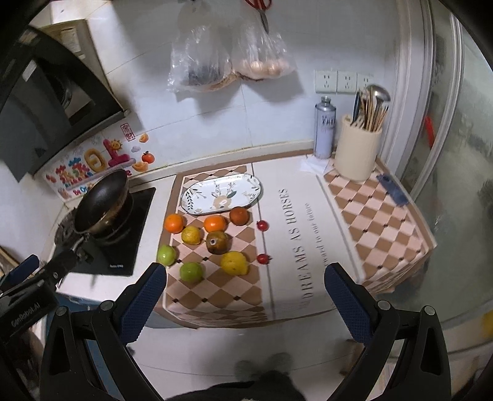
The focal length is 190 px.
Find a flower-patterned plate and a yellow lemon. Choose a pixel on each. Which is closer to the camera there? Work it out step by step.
Flower-patterned plate: pixel (221, 194), depth: about 65.2 cm
Yellow lemon: pixel (233, 262), depth: about 43.7 cm
Depths: 43.7 < 65.2
Closer to the camera: yellow lemon
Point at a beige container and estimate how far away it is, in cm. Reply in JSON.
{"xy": [358, 145], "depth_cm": 49.4}
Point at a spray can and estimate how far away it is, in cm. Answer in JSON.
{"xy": [324, 110], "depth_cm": 54.5}
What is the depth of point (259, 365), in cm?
84.1
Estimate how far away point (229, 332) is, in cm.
100.4
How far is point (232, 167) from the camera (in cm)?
74.9
